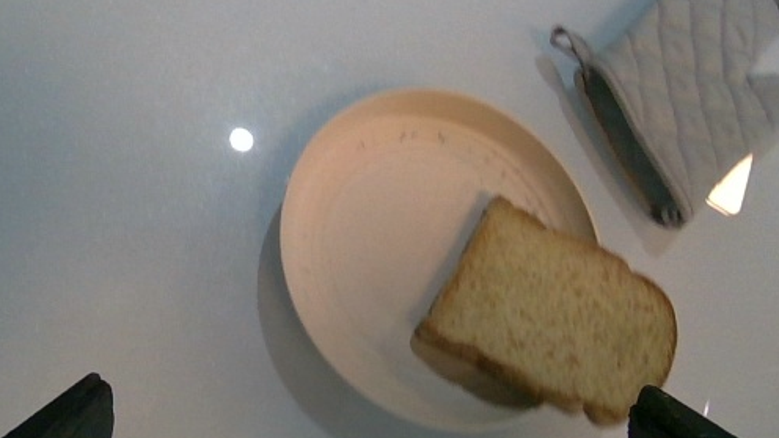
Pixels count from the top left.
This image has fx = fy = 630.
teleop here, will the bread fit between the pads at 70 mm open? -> No
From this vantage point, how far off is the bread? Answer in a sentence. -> The scene depth at the bread is 369 mm.
